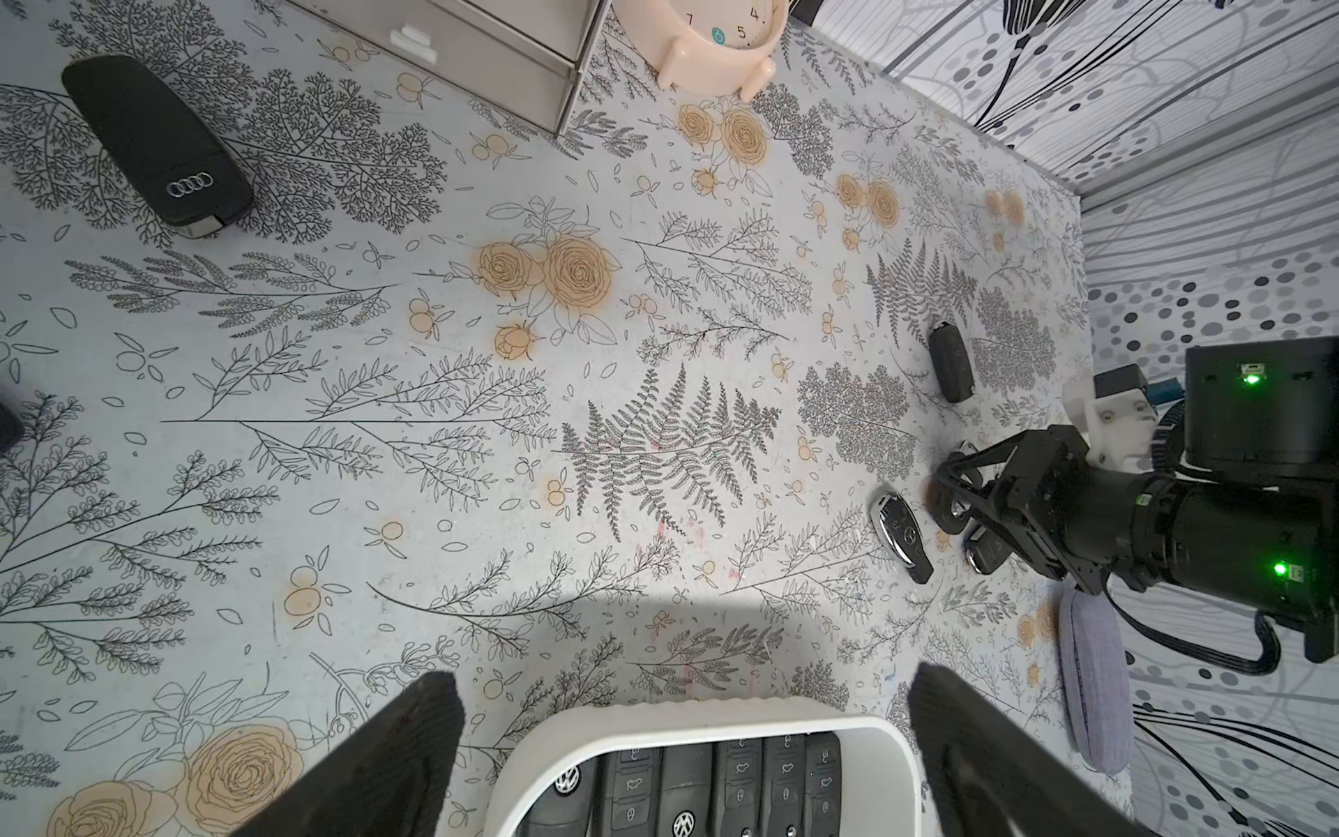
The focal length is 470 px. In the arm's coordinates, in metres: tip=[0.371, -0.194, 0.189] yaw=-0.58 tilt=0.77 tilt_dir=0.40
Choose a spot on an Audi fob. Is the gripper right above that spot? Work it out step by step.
Audi fob: pixel (174, 161)
Where the gripper would land: (519, 568)
Gap right in the image ~ -0.143 m
Gap up in the image ~ 0.161 m
Image right, in the arm's axes = (cos(yaw), sin(yaw)) = (cos(-0.58), sin(-0.58)) = (0.836, -0.548)
Image up, in the arm's axes = (-sin(yaw), cos(yaw)) = (0.548, 0.836)
Move = gap right * image right + gap up * image up = -0.143 * (0.836, -0.548) + 0.161 * (0.548, 0.836) = (-0.031, 0.213) m
New position = tip + move = (0.371, -0.194) + (-0.031, 0.213) = (0.340, 0.019) m
Length of the move = sqrt((-0.031)**2 + 0.213**2) = 0.215 m
Lined up (within 0.02 m)? 0.215 >= 0.02, so no
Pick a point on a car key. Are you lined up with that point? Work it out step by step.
Car key: pixel (736, 780)
Where the gripper would land: (519, 568)
Gap right in the image ~ 0.125 m
Gap up in the image ~ -0.120 m
Image right, in the arm's axes = (cos(yaw), sin(yaw)) = (cos(-0.58), sin(-0.58)) = (0.836, -0.548)
Image up, in the arm's axes = (-sin(yaw), cos(yaw)) = (0.548, 0.836)
Move = gap right * image right + gap up * image up = 0.125 * (0.836, -0.548) + (-0.120) * (0.548, 0.836) = (0.039, -0.169) m
New position = tip + move = (0.371, -0.194) + (0.039, -0.169) = (0.410, -0.363) m
Length of the move = sqrt(0.039**2 + (-0.169)**2) = 0.173 m
Lined up (within 0.02 m)? 0.173 >= 0.02, so no
